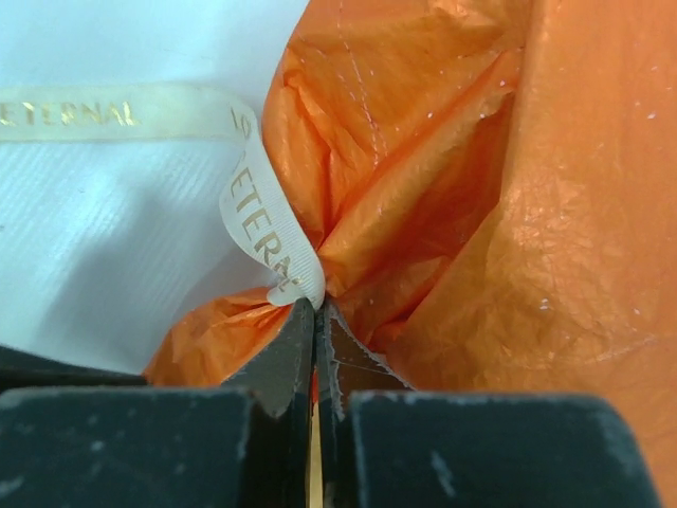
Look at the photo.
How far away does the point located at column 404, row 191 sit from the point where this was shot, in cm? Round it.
15 centimetres
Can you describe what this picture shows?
A dark gripper is closed at the end of a cream ribbon printed with gold letters, beside crinkled orange material, with a pale surface behind.
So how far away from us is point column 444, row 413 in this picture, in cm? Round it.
3 centimetres
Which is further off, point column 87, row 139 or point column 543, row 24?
Point column 87, row 139
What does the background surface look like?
It is a plain, pale bluish-white surface with some soft shadows on it.
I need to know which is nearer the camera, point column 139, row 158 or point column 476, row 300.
Point column 476, row 300
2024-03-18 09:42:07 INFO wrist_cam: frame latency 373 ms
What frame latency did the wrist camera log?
The logged frame latency was 373 ms.
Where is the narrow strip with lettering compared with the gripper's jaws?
Its lower end is at the tips of the gripper's jaws, and the rest runs up and off to the left.
